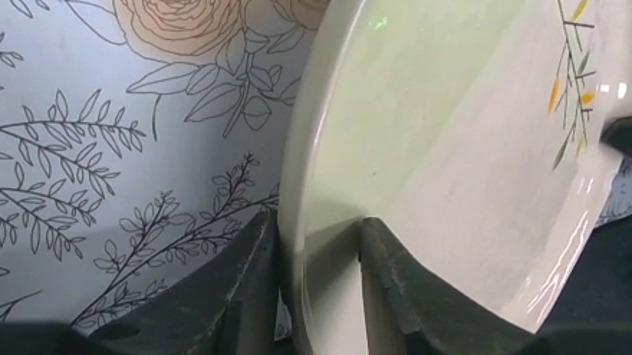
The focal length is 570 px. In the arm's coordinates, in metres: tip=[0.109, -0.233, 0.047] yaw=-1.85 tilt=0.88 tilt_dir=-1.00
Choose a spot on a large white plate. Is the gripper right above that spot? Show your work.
Large white plate: at (481, 45)
Spot straight below the gripper: (319, 230)
Gap right in the picture ≈ 0.064 m
Gap up in the picture ≈ 0.046 m
Picture right, in the arm's axes = (cos(yaw), sin(yaw)) = (cos(-1.85), sin(-1.85)) = (-0.276, -0.961)
Picture up, in the arm's axes = (-sin(yaw), cos(yaw)) = (0.961, -0.276)
Move = gap right × picture right + gap up × picture up = 0.064 × (-0.276, -0.961) + 0.046 × (0.961, -0.276) = (0.027, -0.074) m
New position = tip + move = (0.109, -0.233) + (0.027, -0.074) = (0.136, -0.307) m
Distance to move = √(0.027² + (-0.074)²) = 0.079 m
Lined up (within 0.02 m)? 0.079 ≥ 0.02, so no
